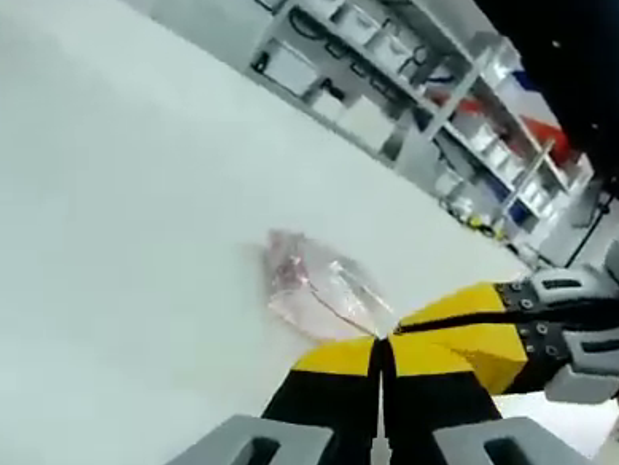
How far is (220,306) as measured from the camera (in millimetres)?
150

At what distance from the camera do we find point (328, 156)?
65.4 cm

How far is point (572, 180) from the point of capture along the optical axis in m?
4.350

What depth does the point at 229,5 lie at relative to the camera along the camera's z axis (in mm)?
2906

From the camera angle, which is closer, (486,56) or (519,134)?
(486,56)

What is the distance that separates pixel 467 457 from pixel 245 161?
1.058 ft

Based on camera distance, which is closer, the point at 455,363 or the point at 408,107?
the point at 455,363

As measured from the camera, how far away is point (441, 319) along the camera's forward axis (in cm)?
11.9

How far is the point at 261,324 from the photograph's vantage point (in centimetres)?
15.7

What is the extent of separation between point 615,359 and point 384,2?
13.171 feet

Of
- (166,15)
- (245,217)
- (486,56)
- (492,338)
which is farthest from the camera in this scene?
(486,56)

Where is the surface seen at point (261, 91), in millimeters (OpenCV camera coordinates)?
(-149, -392, 893)

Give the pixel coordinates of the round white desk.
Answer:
(56, 175)

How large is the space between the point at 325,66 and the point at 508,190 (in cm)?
313.7

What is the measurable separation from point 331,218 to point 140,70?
0.304 meters

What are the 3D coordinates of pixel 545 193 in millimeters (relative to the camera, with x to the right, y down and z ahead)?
(3729, -539, 4383)

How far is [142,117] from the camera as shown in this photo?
10.08 inches

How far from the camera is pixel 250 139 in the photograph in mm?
418
